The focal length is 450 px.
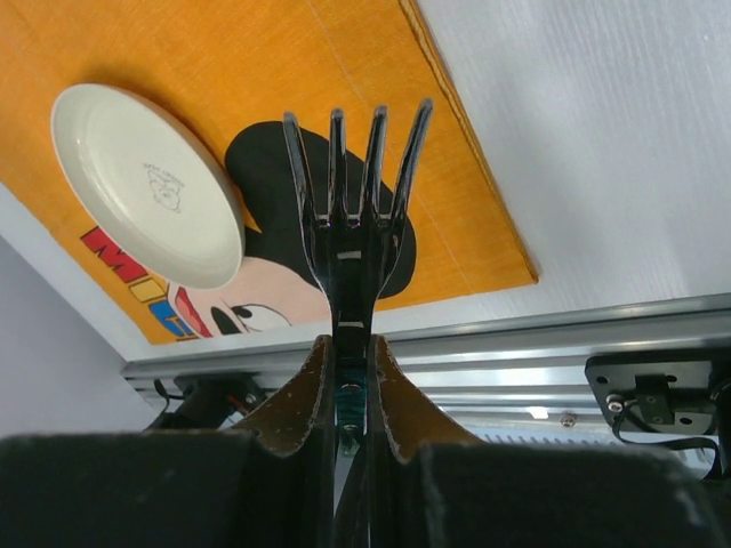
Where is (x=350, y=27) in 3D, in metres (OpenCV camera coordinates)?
(-0.008, -0.134, 0.238)

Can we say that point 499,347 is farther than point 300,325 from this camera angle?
No

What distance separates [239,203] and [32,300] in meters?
0.603

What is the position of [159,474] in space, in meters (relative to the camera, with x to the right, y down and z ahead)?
(-0.014, 0.014, 0.031)

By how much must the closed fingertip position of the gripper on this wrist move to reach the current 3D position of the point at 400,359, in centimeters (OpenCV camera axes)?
(3.6, 5.4, 26.1)

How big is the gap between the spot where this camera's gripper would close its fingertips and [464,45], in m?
0.163

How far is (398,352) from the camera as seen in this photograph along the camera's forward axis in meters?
0.408

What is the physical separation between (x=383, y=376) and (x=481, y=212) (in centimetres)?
19.5

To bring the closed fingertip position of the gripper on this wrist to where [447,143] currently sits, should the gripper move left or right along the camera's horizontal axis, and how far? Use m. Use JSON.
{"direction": "right", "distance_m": 0.050}

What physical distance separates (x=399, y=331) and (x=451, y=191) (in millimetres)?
154

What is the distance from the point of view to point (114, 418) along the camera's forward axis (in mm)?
821

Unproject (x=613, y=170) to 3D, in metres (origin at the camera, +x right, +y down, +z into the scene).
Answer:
(0.127, -0.055, 0.227)

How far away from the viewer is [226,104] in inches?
12.12

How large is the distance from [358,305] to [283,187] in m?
0.223

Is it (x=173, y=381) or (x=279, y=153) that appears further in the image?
(x=173, y=381)

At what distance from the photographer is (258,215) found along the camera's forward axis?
0.366 metres

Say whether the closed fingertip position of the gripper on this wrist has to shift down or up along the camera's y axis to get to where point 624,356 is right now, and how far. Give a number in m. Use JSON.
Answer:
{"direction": "down", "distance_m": 0.032}

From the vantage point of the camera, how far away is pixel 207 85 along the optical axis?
304mm

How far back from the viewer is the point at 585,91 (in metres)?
0.210

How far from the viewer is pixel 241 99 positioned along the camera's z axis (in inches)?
11.83

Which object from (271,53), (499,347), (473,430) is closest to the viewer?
(271,53)

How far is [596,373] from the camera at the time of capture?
1.011 feet

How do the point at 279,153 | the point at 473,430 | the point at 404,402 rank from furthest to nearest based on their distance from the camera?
1. the point at 473,430
2. the point at 279,153
3. the point at 404,402

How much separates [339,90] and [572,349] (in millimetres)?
232

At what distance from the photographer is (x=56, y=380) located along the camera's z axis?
0.760 metres

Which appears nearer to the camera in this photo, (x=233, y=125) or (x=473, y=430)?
(x=233, y=125)

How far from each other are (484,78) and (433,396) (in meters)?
0.289
